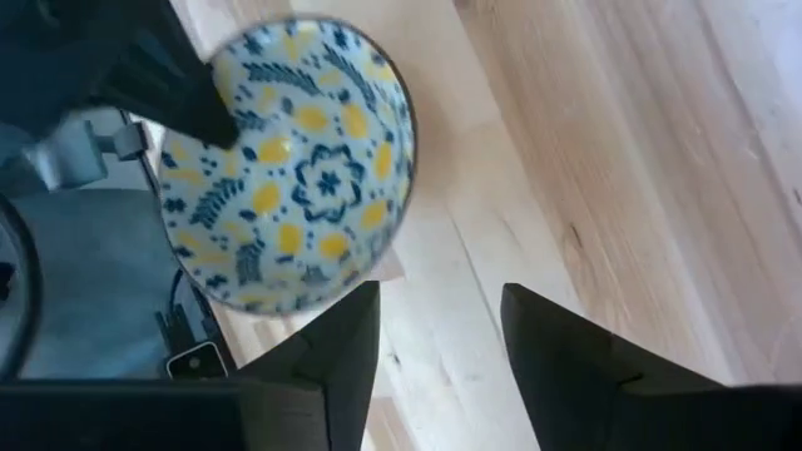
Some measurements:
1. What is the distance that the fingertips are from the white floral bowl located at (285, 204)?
It measures 0.122 m.
